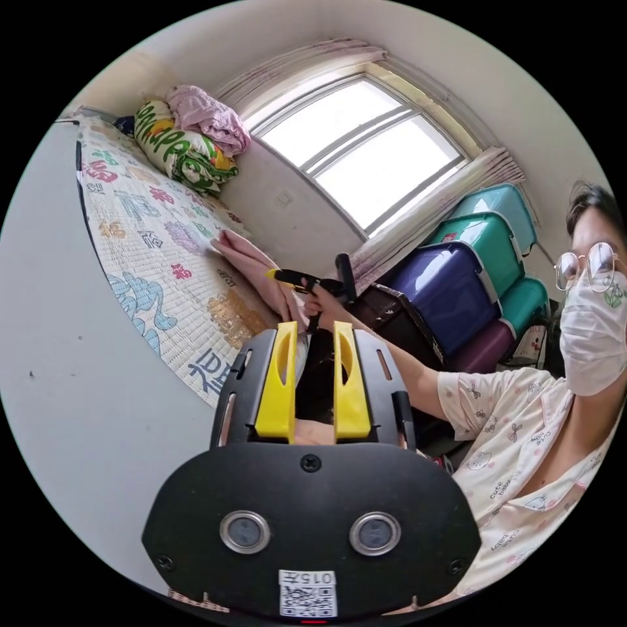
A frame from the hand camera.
In the depth comparison of the spot at (195, 227) and the spot at (378, 234), the closer one is the spot at (195, 227).
In the depth comparison of the spot at (383, 324) and the spot at (412, 281), the closer one is the spot at (383, 324).
The spot at (401, 185) sits 146 cm from the camera.
The direct distance between the spot at (401, 185) and the spot at (299, 194) works out to 107 cm.
